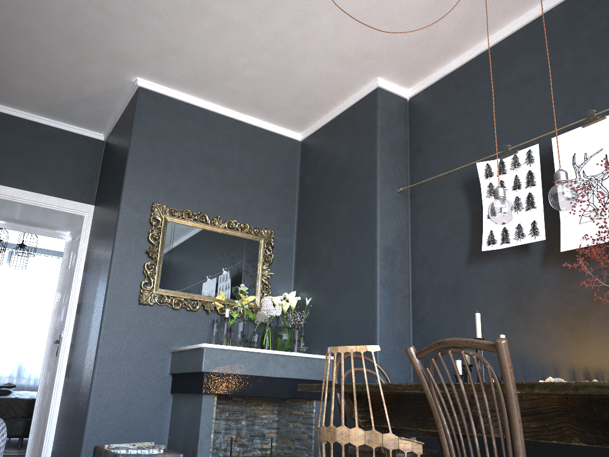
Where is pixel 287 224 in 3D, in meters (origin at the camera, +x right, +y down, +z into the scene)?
(-0.15, -0.11, 4.59)

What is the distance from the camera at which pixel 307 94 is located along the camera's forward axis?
13.9ft

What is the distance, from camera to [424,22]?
338 cm

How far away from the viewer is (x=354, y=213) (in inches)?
155

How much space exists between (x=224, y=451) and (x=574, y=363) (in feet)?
7.94

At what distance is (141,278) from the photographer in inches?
149

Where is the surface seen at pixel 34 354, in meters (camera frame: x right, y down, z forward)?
(-4.25, 1.86, 8.30)

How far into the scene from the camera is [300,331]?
391cm

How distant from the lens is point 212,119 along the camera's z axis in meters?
4.42

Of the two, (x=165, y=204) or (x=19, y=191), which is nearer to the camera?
(x=165, y=204)

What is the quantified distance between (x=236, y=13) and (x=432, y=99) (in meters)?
1.53

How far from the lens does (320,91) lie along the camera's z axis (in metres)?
4.17

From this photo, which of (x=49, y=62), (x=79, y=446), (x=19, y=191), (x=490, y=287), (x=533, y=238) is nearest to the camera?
(x=533, y=238)

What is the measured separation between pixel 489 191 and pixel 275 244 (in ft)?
6.32

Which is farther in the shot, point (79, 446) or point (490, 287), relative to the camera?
point (79, 446)

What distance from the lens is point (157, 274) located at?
3.83m

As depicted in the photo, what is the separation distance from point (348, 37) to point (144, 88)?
1675 millimetres

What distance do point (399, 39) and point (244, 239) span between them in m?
1.91

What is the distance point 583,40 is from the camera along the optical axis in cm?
292

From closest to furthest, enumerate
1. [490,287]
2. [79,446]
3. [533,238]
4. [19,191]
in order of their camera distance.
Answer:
[533,238] < [490,287] < [79,446] < [19,191]

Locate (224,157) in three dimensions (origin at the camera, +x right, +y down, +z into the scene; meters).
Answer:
(-0.67, -0.66, 4.40)

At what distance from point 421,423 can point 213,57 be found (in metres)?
2.92

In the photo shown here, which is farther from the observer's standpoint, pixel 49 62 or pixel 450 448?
pixel 49 62
